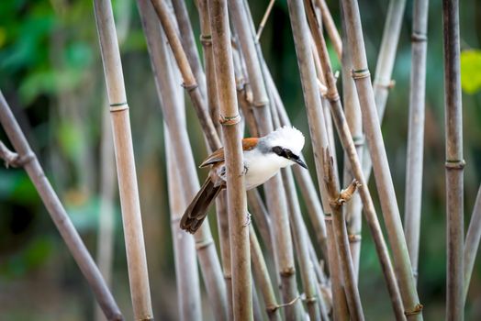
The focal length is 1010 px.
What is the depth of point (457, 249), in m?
1.750
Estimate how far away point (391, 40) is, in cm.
188.6
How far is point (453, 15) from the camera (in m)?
1.687
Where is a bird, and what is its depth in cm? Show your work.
Location: (253, 171)
Opposite edges: (180, 221), (301, 132)
Apparent size = sqrt((301 - 180)^2 + (221 - 132)^2) = 150 px
Actual size ≈ 27.0 cm
Depth = focal length * actual size / apparent size = 1010 * 27.0 / 150 = 181.8 cm
